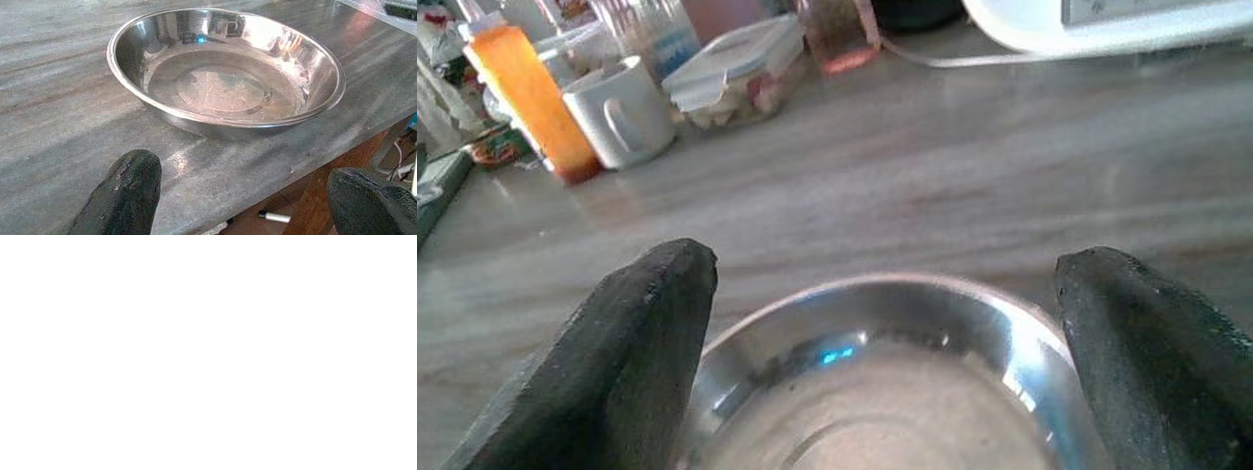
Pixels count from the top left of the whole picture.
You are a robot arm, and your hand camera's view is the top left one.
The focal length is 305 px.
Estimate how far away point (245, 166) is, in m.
0.186
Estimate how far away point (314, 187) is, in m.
0.533
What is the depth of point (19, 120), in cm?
18.6
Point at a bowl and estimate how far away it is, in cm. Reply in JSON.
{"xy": [226, 71], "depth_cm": 25.3}
